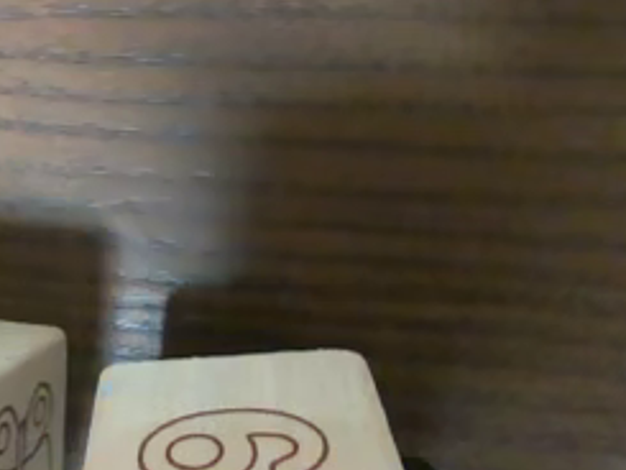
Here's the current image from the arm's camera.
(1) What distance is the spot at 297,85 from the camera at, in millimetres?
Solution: about 100 mm
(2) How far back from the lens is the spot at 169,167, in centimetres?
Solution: about 10.2 cm
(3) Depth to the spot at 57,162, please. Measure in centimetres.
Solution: about 10.3 cm
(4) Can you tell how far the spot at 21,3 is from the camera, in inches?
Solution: about 4.0 in
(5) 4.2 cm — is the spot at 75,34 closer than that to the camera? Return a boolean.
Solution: false
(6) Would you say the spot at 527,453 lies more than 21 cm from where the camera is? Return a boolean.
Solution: false
